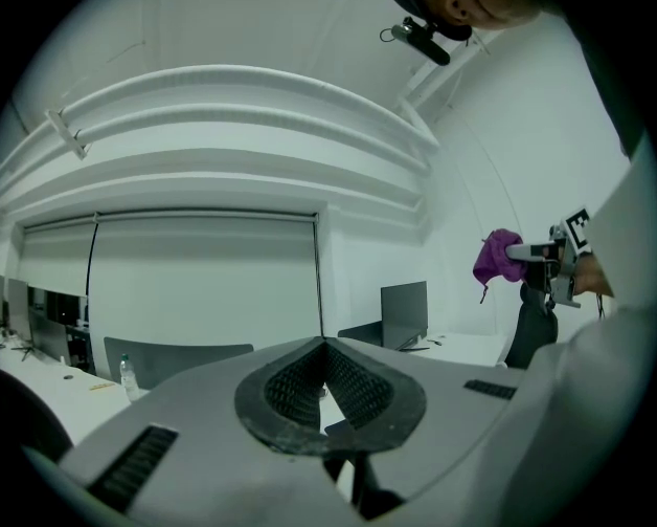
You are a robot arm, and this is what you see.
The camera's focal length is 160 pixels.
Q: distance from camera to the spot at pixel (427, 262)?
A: About 132.5cm from the camera.
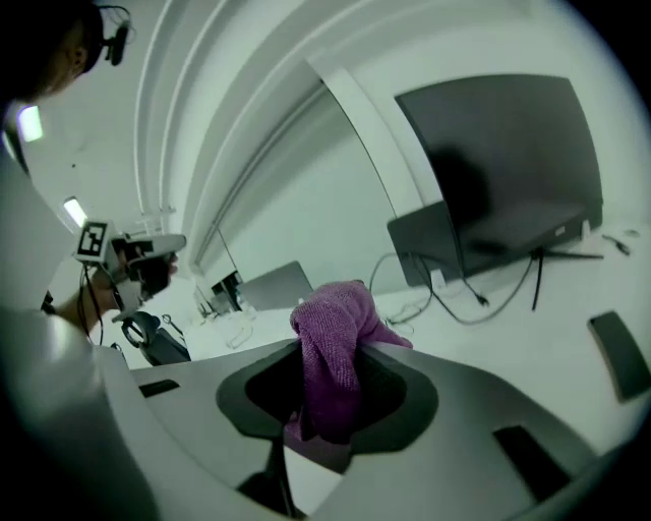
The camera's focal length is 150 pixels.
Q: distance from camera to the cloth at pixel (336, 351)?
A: About 7.9cm from the camera.
